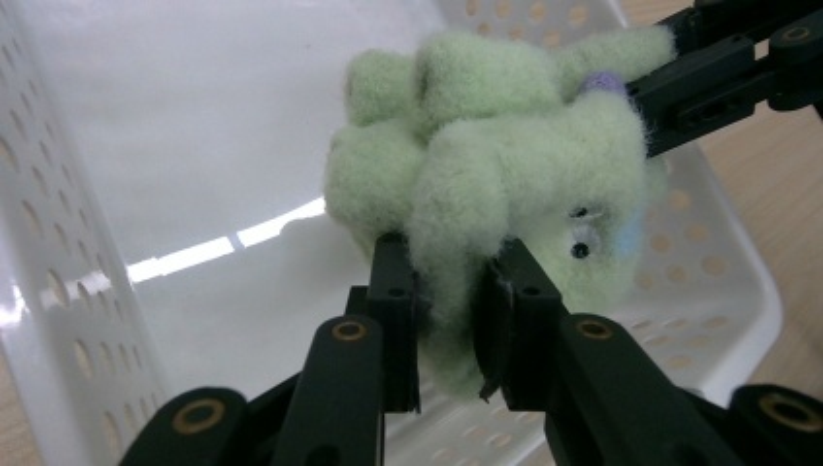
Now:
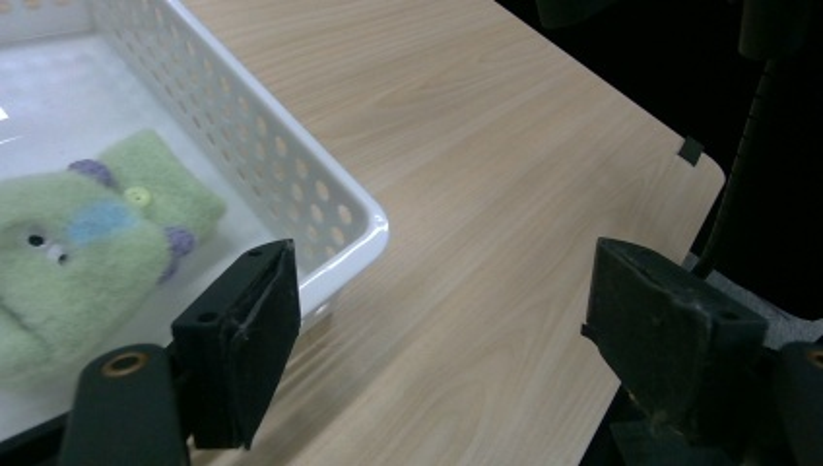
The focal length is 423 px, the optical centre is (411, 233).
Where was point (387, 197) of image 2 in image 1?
hidden
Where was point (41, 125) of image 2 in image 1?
[351, 28]
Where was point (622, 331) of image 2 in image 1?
on the gripper
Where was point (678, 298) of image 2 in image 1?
on the gripper
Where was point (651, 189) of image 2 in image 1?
out of view
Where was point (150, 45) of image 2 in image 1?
out of view
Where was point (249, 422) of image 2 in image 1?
on the gripper
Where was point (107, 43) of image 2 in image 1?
out of view
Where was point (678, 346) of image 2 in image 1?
on the gripper
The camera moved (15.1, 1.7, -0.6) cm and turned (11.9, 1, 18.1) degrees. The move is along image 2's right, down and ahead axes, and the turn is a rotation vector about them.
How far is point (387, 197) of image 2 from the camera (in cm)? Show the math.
Same point in image 1: hidden, so can't triangulate
Depth by eye ≈ 28.2 cm
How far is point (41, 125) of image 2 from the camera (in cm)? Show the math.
Same point in image 1: (351, 28)
Lens distortion: small
With the camera's turn undone = (351, 28) rotated by (-11.9, -1, -18.1) degrees = (304, 153)
Shift in x = 304 - 41 = 263 px
Pixels from centre = 304 - 411 = -107 px
Depth = (focal length * move right - pixels from centre * move ahead) / shift = (423 * 15.1 - (-107) * (-0.6)) / 263 = (6387.3 - 64.2) / 263 = 6323.1 / 263 = 24.0 cm
